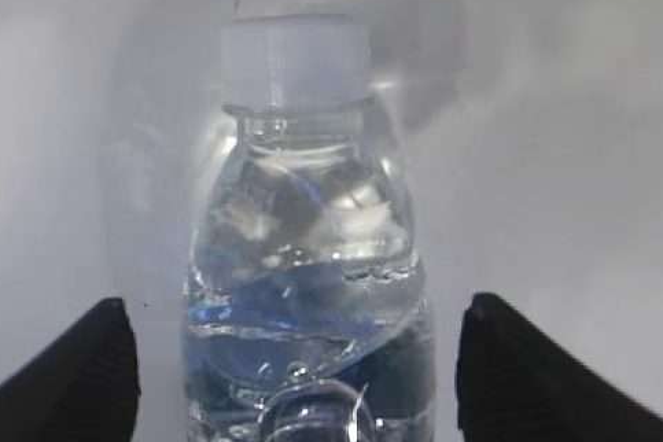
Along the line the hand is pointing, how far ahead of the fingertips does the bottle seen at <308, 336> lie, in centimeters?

Still 1.2cm.

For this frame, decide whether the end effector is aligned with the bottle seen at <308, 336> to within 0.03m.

Yes.

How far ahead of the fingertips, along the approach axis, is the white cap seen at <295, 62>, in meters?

0.070m more.

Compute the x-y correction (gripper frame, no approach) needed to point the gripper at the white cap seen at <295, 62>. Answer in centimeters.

It's 0.2cm to the right and 2.8cm up in the gripper's frame.

